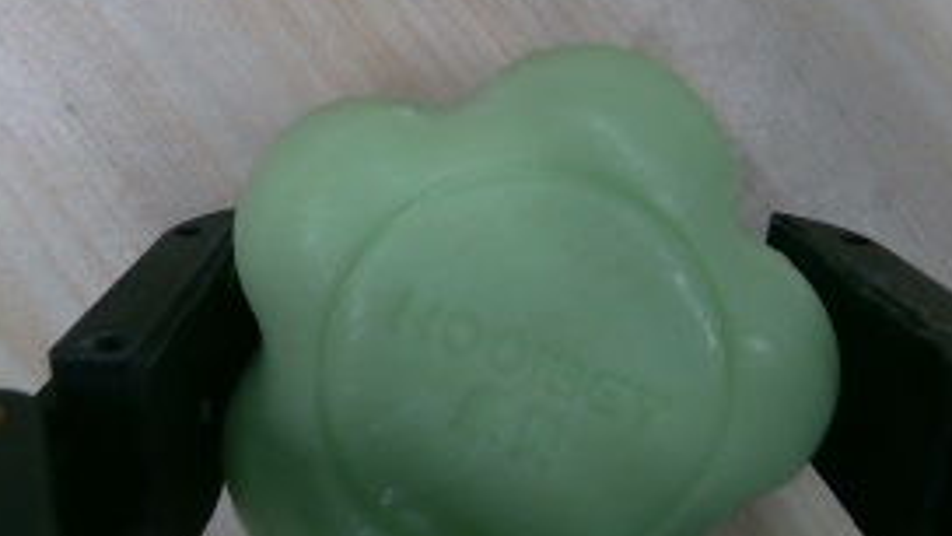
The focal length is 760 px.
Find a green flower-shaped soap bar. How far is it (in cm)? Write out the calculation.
Position in the image: (540, 383)
Edge pixels: (264, 332), (827, 332)
Size in the image = 827 − 264 = 563 px
Physical size ≈ 4.9 cm
Depth = focal length × physical size / size in the image = 760 × 4.9 / 563 = 6.6 cm
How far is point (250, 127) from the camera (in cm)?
10.6
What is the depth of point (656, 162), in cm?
6.3
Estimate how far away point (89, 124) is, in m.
0.106
